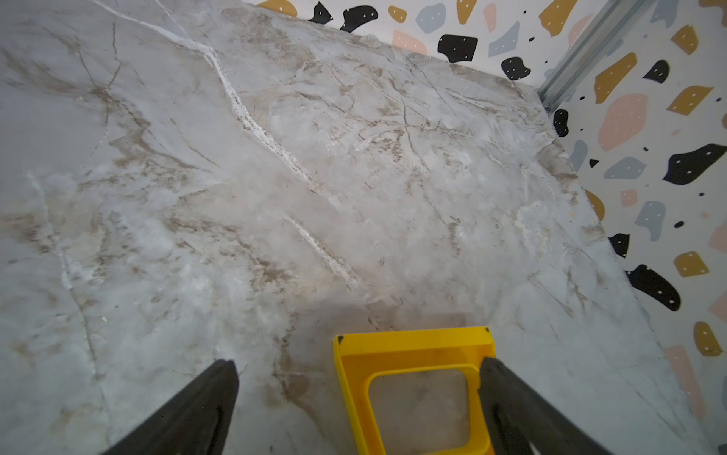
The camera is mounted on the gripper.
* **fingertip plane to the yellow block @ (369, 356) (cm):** 3
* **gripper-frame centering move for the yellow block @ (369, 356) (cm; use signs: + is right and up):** 1, -3
